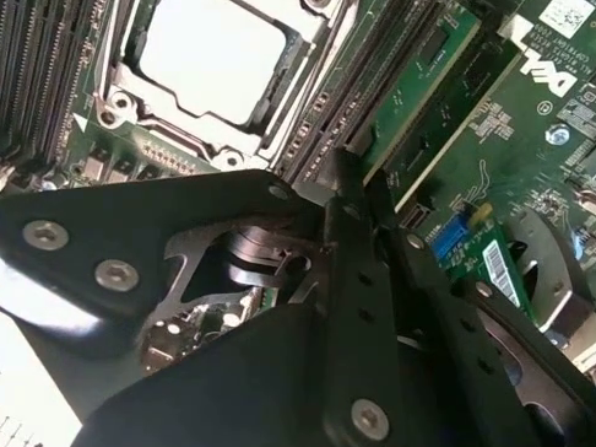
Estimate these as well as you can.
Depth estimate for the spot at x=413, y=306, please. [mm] 106
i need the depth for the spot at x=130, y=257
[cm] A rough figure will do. 8
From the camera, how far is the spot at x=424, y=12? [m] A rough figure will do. 0.15
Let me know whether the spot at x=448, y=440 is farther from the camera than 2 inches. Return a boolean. True
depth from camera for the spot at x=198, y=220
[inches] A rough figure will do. 4
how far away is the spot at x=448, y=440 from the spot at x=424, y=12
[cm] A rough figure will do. 13
